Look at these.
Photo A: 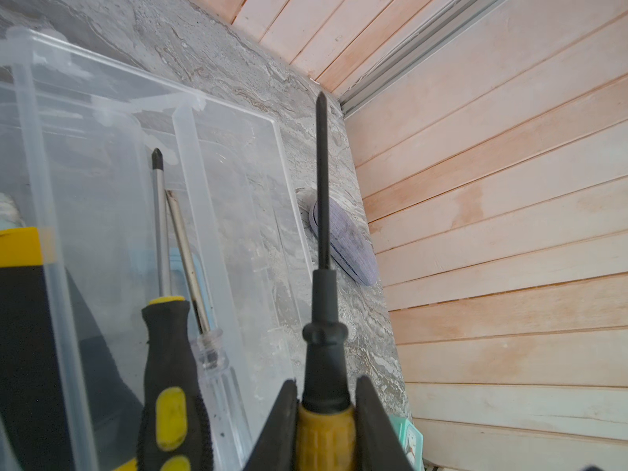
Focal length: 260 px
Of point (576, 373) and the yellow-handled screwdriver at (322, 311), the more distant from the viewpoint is point (576, 373).
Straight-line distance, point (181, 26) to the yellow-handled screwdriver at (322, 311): 14.9 inches.
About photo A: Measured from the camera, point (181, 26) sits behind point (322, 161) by 8.6 inches.
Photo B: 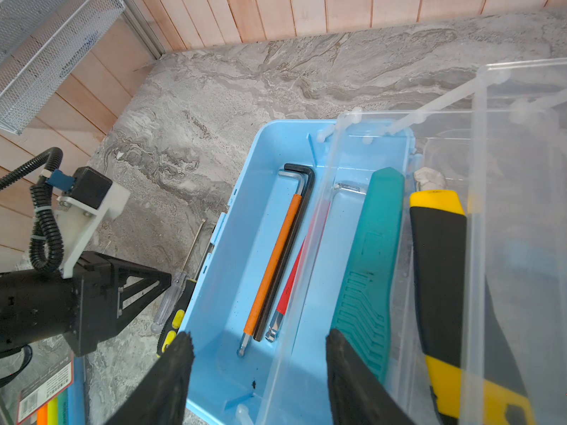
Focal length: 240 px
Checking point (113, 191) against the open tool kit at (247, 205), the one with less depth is point (113, 191).
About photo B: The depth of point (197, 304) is 8.2 inches.
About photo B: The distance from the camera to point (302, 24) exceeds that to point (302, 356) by 9.3 inches.
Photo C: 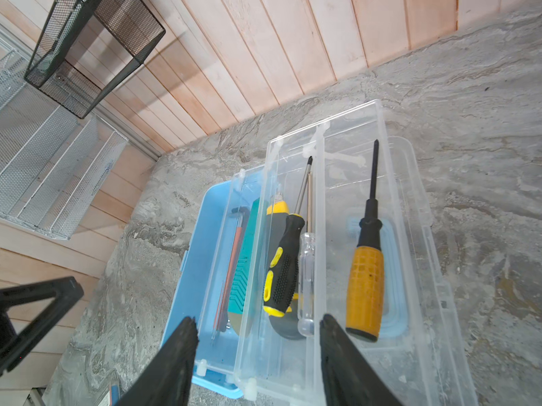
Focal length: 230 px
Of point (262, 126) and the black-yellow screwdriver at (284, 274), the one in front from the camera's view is the black-yellow screwdriver at (284, 274).
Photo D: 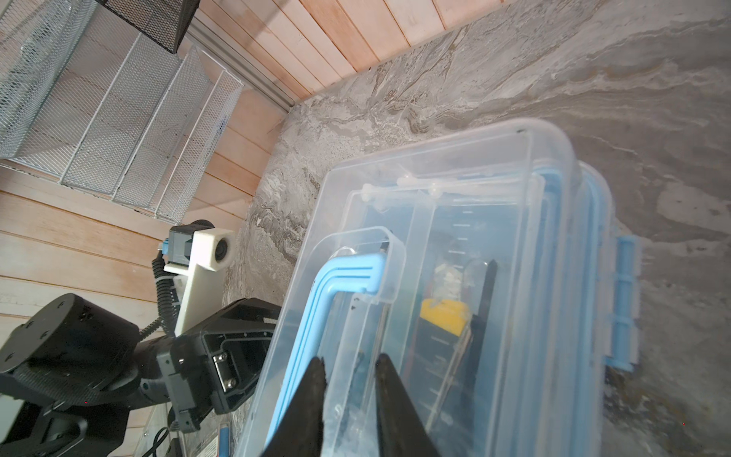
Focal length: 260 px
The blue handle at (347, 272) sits 5.3 inches from the camera.
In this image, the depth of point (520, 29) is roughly 10.3 inches.
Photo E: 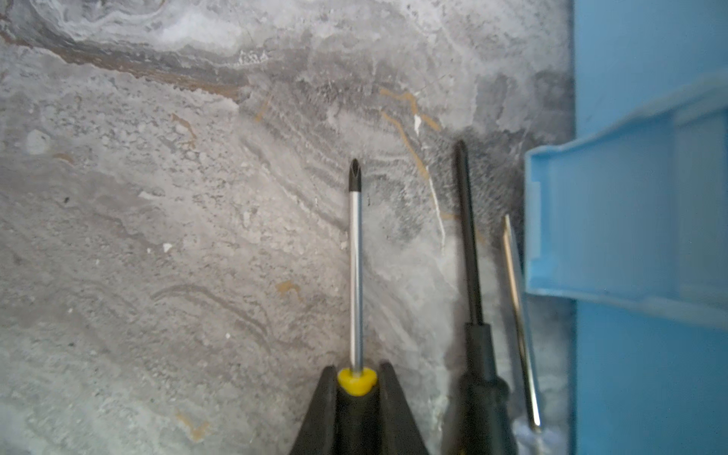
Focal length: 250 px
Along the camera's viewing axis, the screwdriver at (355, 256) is 3.9 inches out.
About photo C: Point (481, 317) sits 8.6 inches from the camera.
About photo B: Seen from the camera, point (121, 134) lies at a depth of 19.6 inches.
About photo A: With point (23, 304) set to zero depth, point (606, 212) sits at 9.6 inches.
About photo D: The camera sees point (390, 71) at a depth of 16.0 inches.
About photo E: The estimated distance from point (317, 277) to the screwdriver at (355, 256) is 0.7 inches.
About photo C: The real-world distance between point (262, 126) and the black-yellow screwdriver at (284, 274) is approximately 17.0 inches.
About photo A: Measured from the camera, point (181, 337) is 4.6 inches away.
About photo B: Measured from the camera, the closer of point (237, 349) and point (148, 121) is point (237, 349).
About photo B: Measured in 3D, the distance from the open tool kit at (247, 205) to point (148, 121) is 15.1 inches.
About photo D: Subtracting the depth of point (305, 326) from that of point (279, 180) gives 17.1 inches.
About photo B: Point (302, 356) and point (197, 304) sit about 4.4 inches from each other.
